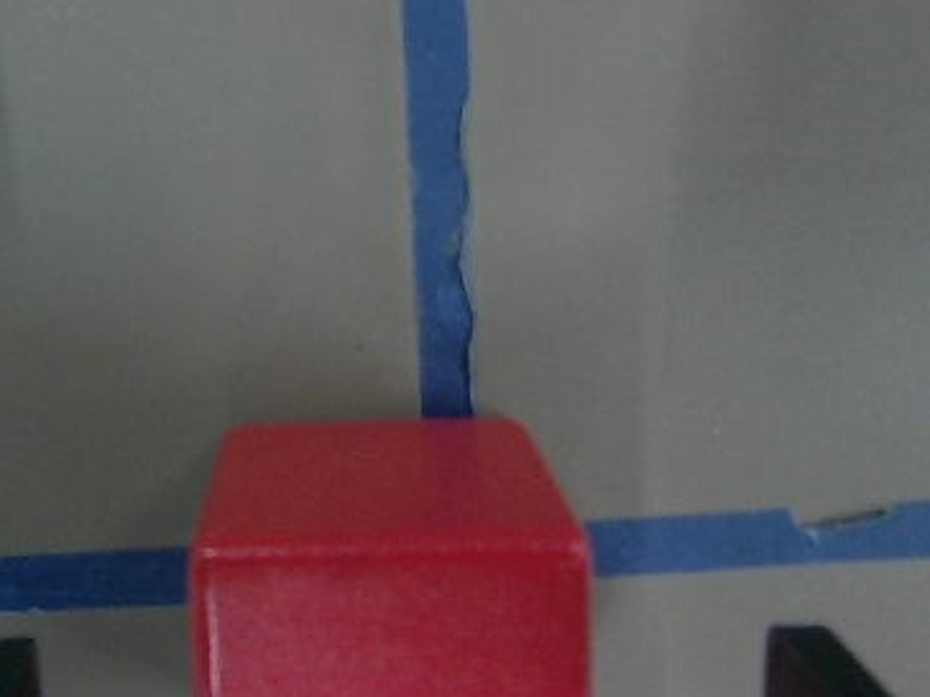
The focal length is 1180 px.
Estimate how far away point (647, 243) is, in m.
0.186
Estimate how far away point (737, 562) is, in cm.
19.4
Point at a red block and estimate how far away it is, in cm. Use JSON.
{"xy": [392, 573], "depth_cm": 14.4}
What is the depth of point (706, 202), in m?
0.185
